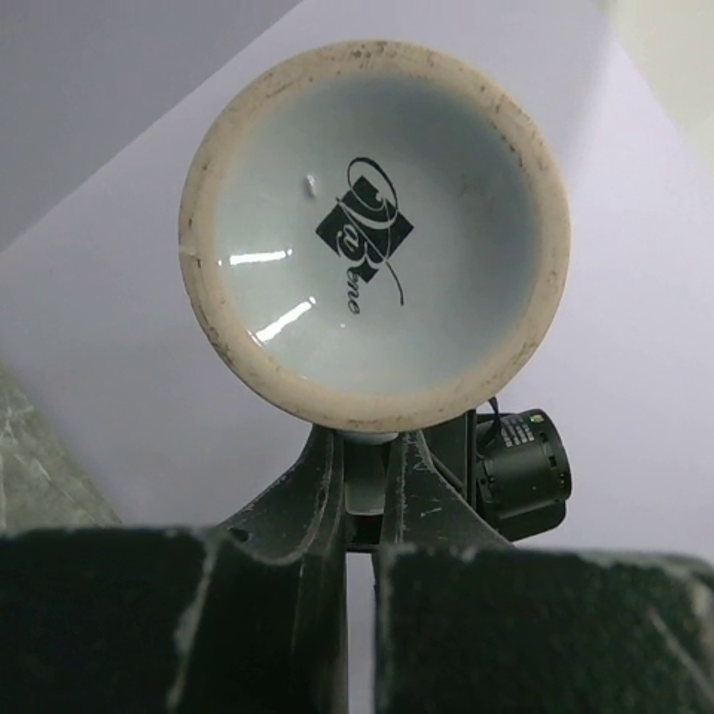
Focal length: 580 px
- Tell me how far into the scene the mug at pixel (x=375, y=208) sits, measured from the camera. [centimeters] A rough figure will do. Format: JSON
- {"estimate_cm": 10}
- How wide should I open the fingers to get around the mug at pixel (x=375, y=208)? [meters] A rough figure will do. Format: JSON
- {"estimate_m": 0.07}
